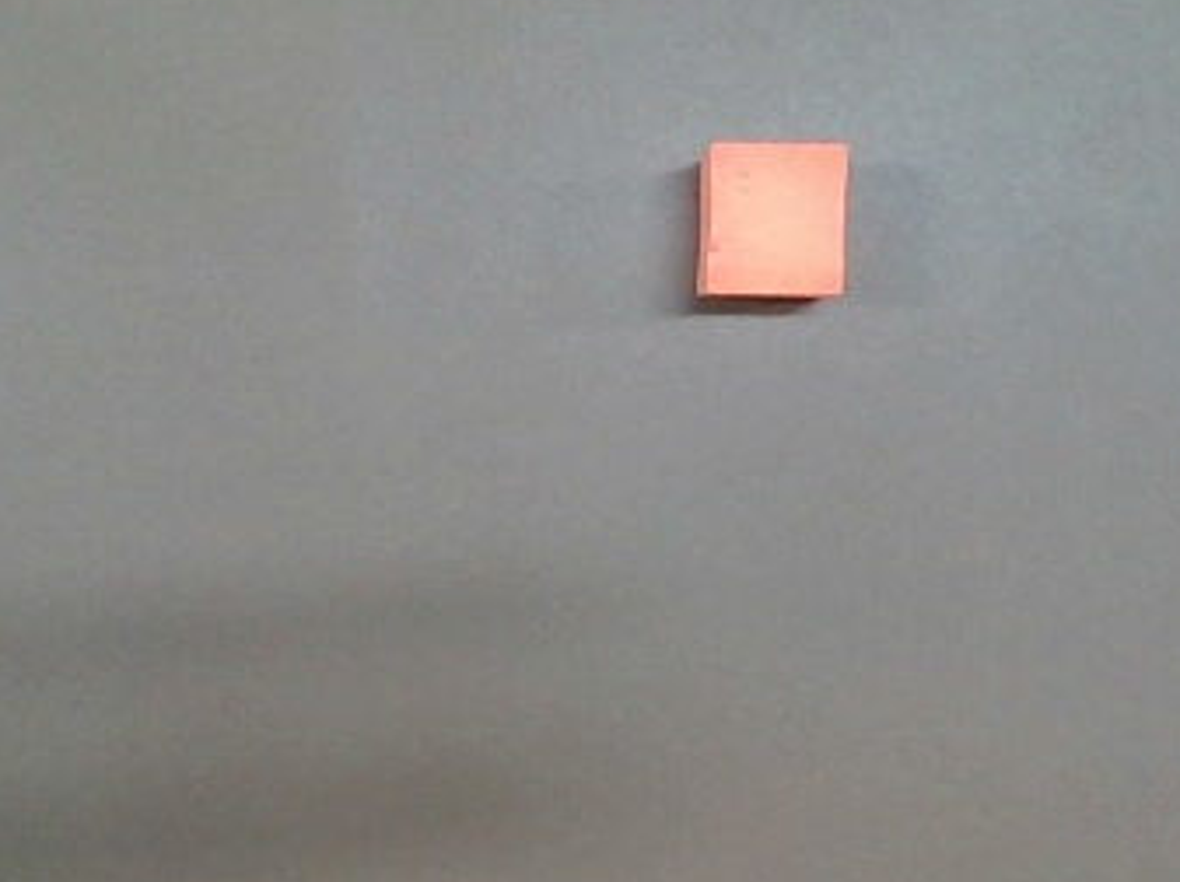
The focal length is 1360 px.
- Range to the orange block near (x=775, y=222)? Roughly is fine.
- 23 in
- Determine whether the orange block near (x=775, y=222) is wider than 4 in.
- no
